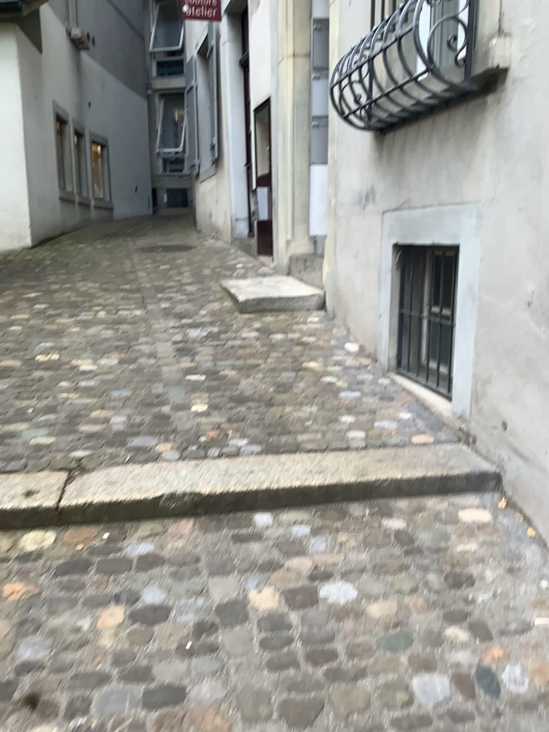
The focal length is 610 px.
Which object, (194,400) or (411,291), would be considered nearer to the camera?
(194,400)

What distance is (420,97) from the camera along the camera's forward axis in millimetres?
2621

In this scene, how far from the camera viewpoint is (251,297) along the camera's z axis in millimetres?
4621

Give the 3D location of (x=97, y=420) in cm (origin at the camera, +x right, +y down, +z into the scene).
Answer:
(-80, 28, 278)

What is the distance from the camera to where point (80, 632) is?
68.1 inches

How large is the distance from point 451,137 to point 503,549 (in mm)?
1756

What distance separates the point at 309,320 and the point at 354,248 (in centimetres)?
60

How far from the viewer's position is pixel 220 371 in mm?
3348

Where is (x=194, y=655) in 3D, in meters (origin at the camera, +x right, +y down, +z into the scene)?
(-0.22, 0.82, 1.68)

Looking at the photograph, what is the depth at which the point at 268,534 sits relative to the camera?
214 cm

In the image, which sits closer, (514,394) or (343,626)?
(343,626)

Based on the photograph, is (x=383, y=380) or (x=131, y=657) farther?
(x=383, y=380)

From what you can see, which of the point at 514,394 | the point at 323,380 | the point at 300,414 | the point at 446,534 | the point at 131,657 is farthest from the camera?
the point at 323,380

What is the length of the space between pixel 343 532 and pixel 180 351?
5.84 ft

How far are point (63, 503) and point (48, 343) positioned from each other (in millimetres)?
1675

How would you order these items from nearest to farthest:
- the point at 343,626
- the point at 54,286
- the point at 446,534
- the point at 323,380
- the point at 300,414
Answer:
the point at 343,626
the point at 446,534
the point at 300,414
the point at 323,380
the point at 54,286

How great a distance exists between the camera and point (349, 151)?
4.02m

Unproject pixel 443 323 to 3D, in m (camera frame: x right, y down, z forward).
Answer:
(0.90, -0.19, 3.24)

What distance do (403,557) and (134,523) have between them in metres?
0.94

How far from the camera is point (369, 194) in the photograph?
148 inches

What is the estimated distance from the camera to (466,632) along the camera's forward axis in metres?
1.77

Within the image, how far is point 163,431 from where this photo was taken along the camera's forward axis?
2691 mm

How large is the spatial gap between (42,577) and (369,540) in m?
1.08
